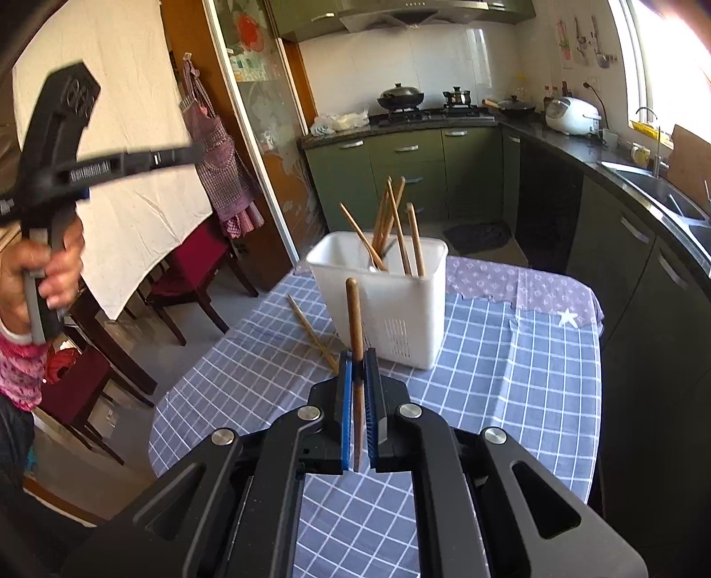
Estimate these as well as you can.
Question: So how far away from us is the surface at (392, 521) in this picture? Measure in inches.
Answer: 8.0in or so.

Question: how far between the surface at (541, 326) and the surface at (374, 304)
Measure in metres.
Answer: They're about 0.259m apart.

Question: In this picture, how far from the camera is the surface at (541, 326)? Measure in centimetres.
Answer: Depth: 32.8cm.

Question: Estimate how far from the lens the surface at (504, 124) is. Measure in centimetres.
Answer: The surface at (504, 124) sits about 118.6cm away.

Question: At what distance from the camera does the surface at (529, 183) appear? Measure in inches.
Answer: 43.7in from the camera.

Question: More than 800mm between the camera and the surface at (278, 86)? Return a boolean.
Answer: True

